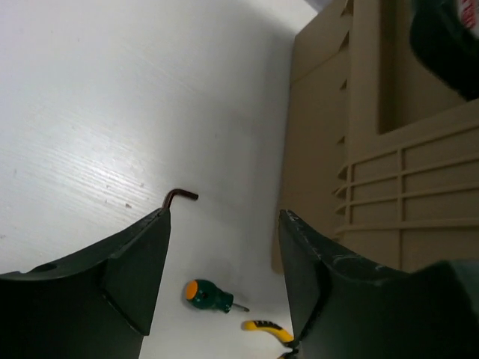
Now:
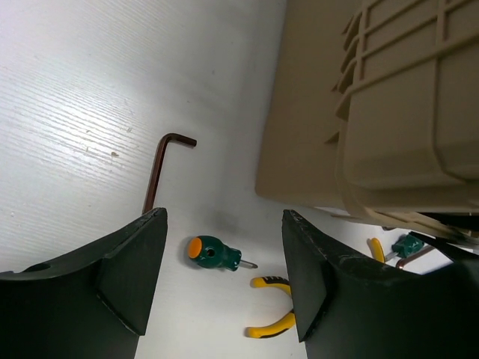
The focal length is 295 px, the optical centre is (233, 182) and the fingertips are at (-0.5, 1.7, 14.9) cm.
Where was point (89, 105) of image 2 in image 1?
[110, 165]
